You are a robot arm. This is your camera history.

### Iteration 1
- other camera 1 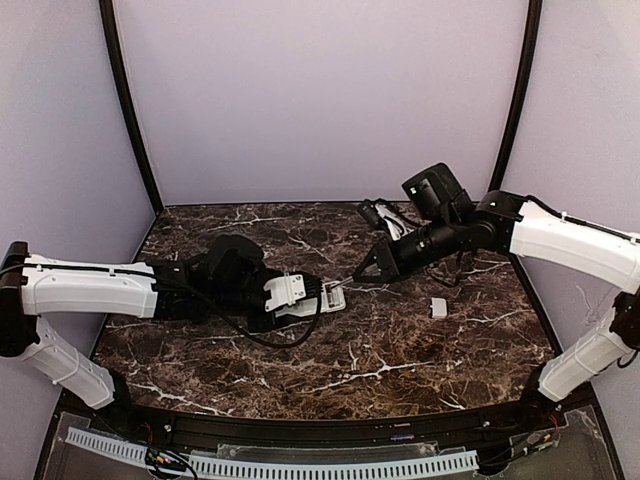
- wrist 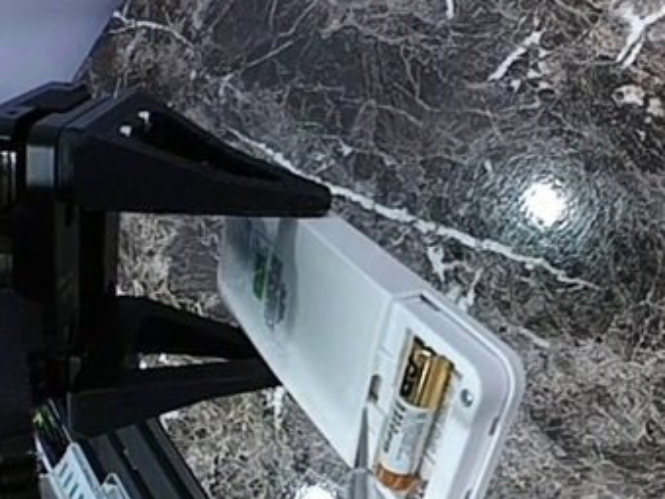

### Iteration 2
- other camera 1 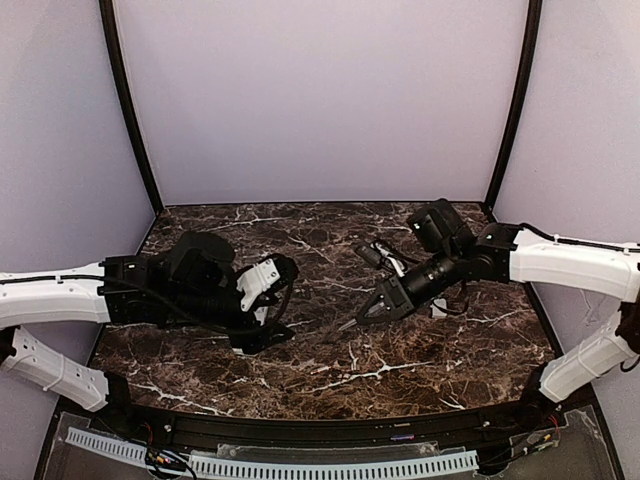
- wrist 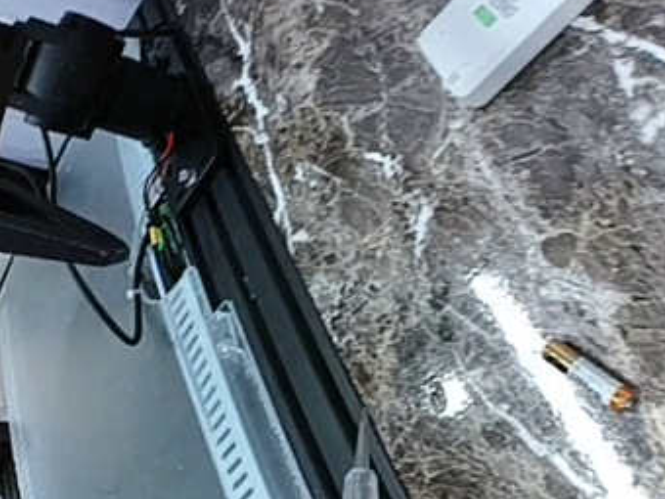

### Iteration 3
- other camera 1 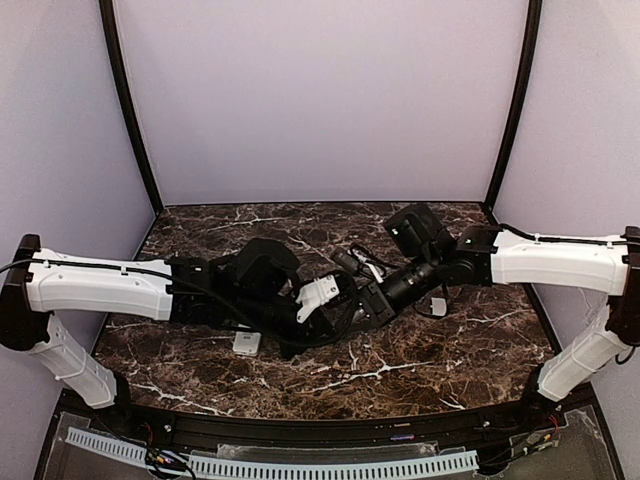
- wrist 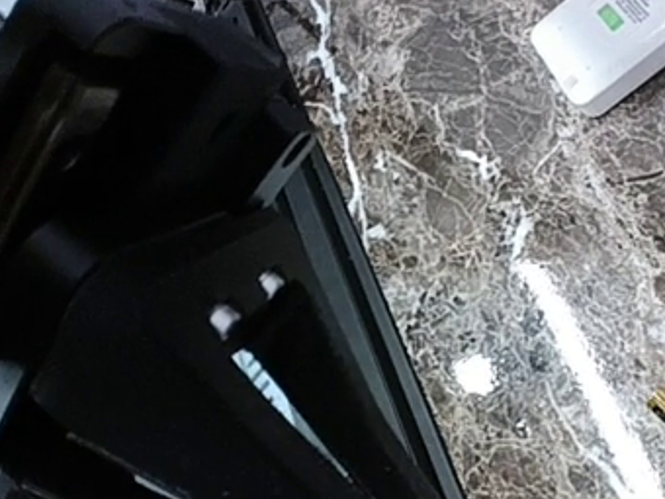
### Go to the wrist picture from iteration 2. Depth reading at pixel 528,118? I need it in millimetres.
Around 299mm.

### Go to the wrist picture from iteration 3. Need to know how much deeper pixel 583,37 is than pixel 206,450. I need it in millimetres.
Around 191mm.

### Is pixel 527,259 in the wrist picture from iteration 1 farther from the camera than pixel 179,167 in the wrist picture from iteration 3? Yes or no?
Yes.

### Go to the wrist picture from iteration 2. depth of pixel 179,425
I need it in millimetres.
Around 451mm.

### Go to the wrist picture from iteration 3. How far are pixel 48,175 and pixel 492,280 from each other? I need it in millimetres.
Around 250mm.

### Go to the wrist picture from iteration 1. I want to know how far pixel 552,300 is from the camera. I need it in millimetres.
Around 304mm.

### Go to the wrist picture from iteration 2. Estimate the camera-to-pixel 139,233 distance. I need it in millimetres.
Around 552mm.

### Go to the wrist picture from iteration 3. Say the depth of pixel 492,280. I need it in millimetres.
Around 303mm.

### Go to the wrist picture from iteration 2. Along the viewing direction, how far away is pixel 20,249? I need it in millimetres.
Around 159mm.

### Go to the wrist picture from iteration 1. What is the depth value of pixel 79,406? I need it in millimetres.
Around 196mm.

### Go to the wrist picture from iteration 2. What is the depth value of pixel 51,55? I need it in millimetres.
Around 428mm.

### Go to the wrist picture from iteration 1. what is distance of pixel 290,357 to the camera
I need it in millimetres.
Around 202mm.

